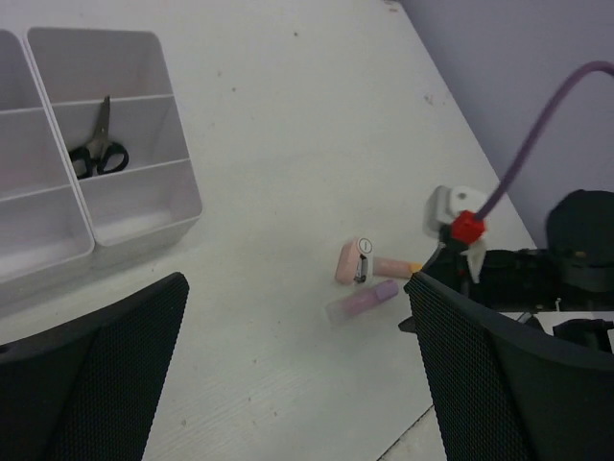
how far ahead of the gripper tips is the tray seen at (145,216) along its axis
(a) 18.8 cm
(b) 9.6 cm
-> (a) 18.8 cm
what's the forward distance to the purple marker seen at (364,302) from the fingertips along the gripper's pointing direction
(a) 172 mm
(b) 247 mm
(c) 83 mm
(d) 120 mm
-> (a) 172 mm
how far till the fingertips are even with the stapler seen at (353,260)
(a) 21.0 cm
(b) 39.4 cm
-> (a) 21.0 cm
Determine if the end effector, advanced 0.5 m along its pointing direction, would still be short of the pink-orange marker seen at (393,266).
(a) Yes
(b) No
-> (b) No
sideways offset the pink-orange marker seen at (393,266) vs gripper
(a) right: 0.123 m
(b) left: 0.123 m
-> (a) right: 0.123 m
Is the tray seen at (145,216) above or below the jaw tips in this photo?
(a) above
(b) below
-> (a) above
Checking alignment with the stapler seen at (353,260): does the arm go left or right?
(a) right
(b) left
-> (a) right
